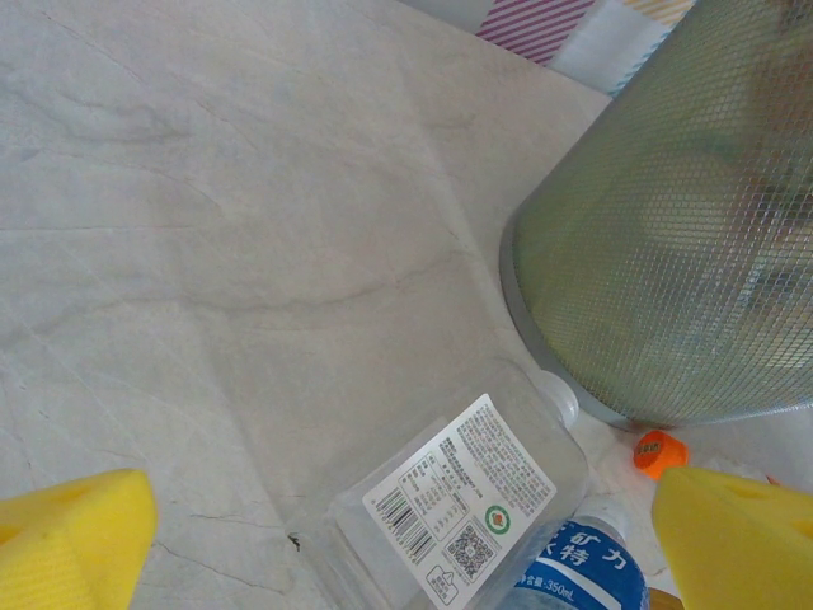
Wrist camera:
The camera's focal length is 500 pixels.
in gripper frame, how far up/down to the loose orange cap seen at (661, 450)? down: 14.9 centimeters
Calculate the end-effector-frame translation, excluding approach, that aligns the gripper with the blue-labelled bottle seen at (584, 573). right: 8.4 centimeters, then down: 13.6 centimeters
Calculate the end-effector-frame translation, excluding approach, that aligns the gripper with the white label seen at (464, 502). right: 2.9 centimeters, then down: 10.5 centimeters
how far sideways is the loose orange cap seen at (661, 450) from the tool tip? right: 16.7 centimeters
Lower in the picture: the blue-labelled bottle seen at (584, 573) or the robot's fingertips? the blue-labelled bottle seen at (584, 573)
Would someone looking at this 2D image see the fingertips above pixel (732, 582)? yes
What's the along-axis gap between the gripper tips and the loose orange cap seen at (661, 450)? about 17.6 centimeters
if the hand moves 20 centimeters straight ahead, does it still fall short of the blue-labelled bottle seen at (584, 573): no
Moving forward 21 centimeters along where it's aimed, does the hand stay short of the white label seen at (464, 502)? no
